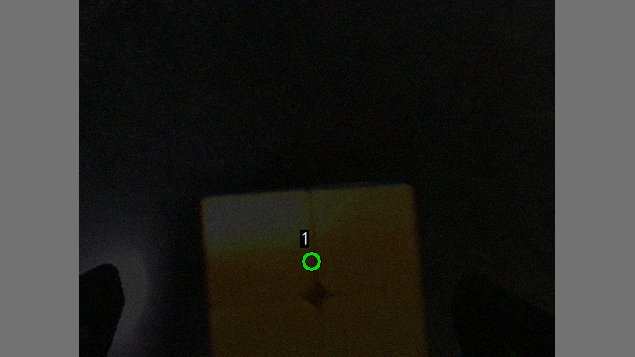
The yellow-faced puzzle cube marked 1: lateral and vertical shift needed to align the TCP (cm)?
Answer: 0.6 cm to the right, then 1.4 cm up.
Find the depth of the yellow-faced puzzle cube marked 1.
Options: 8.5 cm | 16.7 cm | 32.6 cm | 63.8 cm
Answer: 8.5 cm
